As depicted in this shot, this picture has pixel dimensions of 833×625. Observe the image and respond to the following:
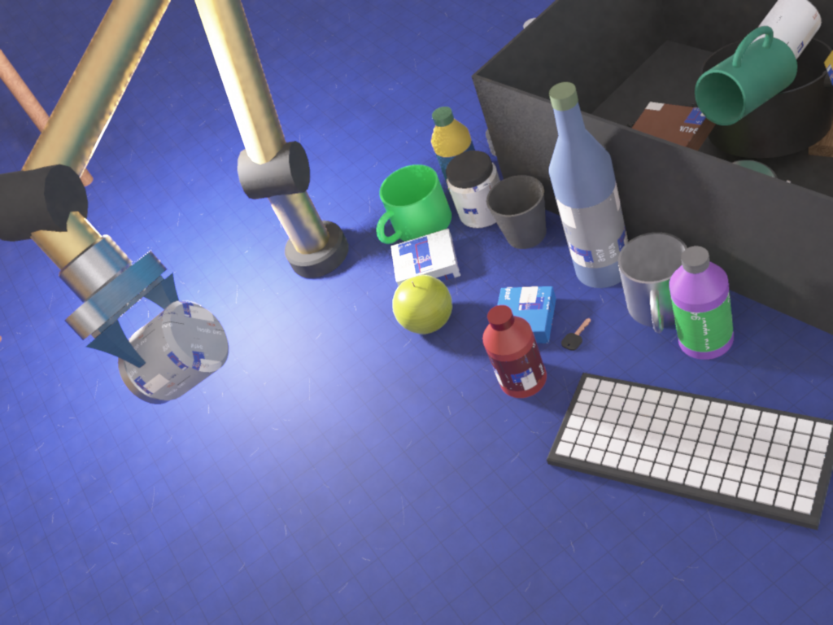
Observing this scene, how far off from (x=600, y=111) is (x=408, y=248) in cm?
38.7

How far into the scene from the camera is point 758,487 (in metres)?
1.059

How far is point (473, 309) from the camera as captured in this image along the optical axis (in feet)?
4.473

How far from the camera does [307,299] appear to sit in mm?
1476

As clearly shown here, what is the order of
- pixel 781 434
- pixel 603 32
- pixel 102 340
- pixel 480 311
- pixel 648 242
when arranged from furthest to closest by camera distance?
pixel 603 32 > pixel 480 311 > pixel 648 242 > pixel 781 434 > pixel 102 340

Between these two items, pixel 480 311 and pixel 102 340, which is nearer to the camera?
pixel 102 340

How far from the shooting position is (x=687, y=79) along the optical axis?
1.535 m

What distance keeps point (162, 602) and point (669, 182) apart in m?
0.797

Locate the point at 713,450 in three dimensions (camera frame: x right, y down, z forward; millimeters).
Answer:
(330, 154, 1103)

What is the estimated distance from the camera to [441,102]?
169.1 centimetres

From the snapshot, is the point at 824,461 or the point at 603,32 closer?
the point at 824,461

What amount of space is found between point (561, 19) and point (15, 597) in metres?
1.077

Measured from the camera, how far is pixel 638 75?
1.576 metres

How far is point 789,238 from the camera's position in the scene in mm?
1102

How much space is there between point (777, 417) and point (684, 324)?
148 mm

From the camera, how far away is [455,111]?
166.1 cm

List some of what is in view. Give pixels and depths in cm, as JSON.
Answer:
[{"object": "jar", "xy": [175, 352], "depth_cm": 103.0}]

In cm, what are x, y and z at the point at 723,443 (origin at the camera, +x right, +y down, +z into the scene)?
(34.1, 14.6, 110.1)
